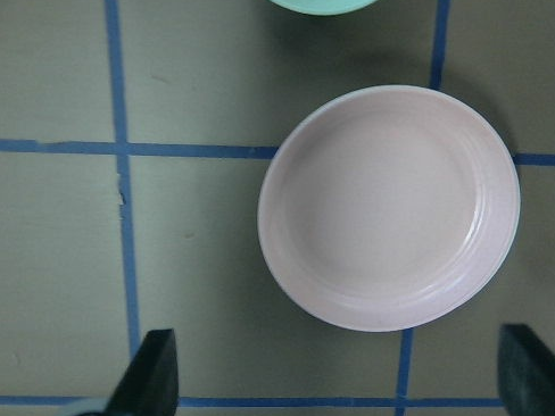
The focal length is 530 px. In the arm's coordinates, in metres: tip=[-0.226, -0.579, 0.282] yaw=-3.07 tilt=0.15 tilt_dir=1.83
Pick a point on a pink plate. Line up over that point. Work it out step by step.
Pink plate: pixel (389, 210)
Going straight down, the gripper lands at: (298, 137)
Gap right in the picture ≈ 0.079 m
Gap up in the picture ≈ -0.071 m
Picture right, in the arm's axes = (cos(yaw), sin(yaw)) = (cos(-3.07), sin(-3.07)) = (-0.997, -0.072)
Picture up, in the arm's axes = (-sin(yaw), cos(yaw)) = (0.072, -0.997)
Move = gap right × picture right + gap up × picture up = 0.079 × (-0.997, -0.072) + (-0.071) × (0.072, -0.997) = (-0.084, 0.065) m
Target = tip + move = (-0.226, -0.579) + (-0.084, 0.065) = (-0.310, -0.514) m
Distance to move = √((-0.084)² + 0.065²) = 0.106 m
Lined up before moving (within 0.02 m)? 0.106 ≥ 0.02, so no
